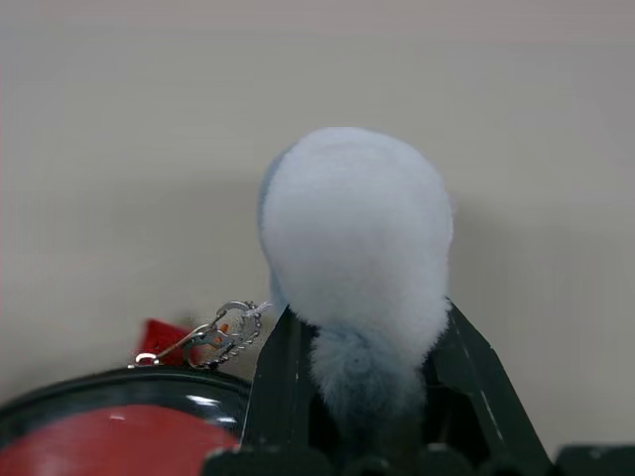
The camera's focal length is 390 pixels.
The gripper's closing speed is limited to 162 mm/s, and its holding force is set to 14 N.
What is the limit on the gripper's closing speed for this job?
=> The gripper's closing speed is limited to 162 mm/s.
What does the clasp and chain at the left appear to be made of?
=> Silver-coloured metal
Pixel (x=435, y=380) is how far from the spot at (x=357, y=239)? A rough figure will do.
=> Around 1 inch.
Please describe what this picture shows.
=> A fluffy white and grey-blue plush object is positioned at the dark jaws of a gripper, with a metal chain, a small red item and a round red and black object to the left, against a plain pale background.
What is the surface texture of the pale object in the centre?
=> Soft and fluffy
how far away is pixel (x=206, y=413) from the camera in this shot
A rough figure will do.
=> Around 4 inches.
